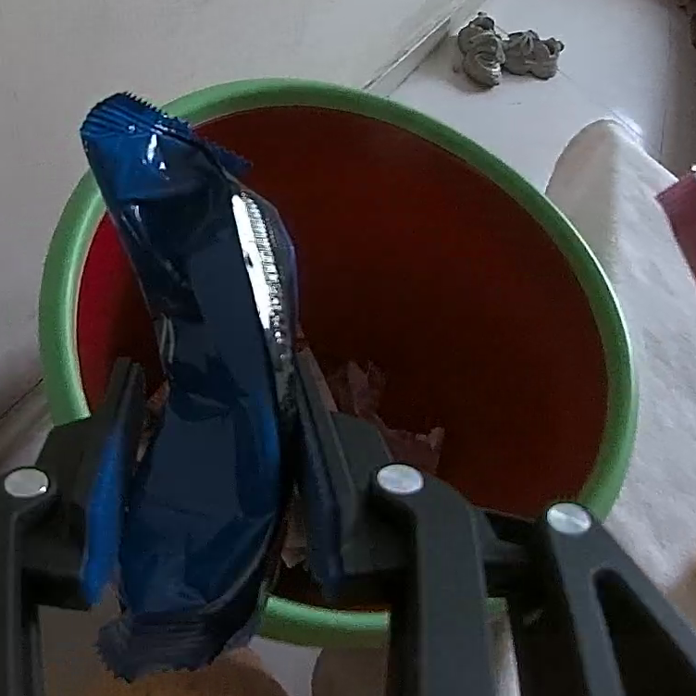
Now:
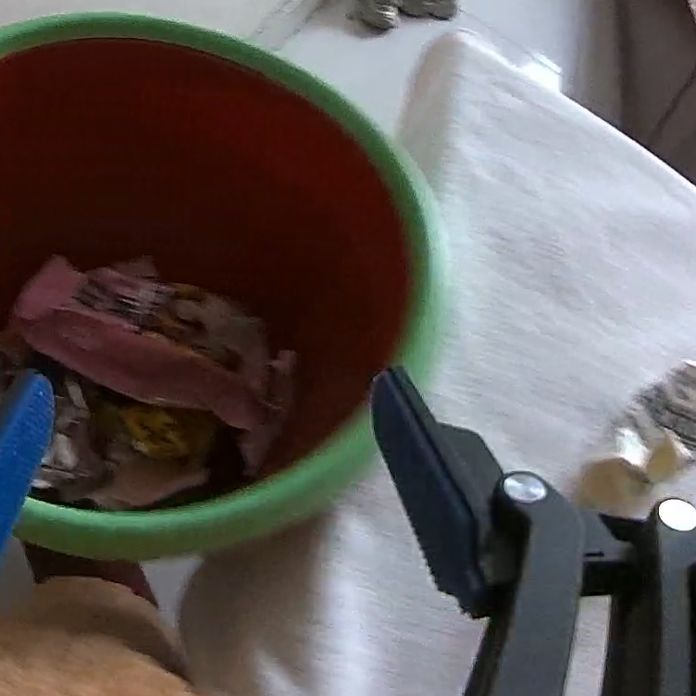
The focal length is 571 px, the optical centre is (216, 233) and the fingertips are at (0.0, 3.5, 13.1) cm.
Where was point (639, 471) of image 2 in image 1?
out of view
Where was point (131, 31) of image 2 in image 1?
[330, 100]
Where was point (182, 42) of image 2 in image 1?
[375, 114]
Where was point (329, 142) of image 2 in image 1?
[513, 226]
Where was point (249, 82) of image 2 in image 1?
[433, 158]
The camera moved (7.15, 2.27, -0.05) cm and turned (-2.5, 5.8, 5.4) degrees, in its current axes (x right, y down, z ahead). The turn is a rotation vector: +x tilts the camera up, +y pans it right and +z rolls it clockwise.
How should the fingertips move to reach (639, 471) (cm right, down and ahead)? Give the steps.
Match in image 1: out of view, so can't triangulate
Estimated depth ≈ 18.0 cm
Right of the camera ≈ 18.3 cm
Down from the camera ≈ 10.3 cm
Offset = (right, down, depth) - fingertips = (18.3, 10.3, 18.0) - (0.0, 3.5, 13.1) = (18.3, 6.8, 4.9) cm
Is that point where the fingertips would close? no
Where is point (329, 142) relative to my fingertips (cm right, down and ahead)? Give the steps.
Match in image 1: (513, 226)
Lens distortion: too large to triangulate
Estimated depth ≈ 27.2 cm
Right of the camera = (x - centre x) × depth / focal length = (329 - 216) × 27.2 / 571 = 5.4 cm
Down from the camera = (y - centre y) × depth / focal length = (142 - 233) × 27.2 / 571 = -4.3 cm
Offset = (right, down, depth) - fingertips = (5.4, -4.3, 27.2) - (0.0, 3.5, 13.1) = (5.4, -7.8, 14.1) cm
Is that point where the fingertips would close? no
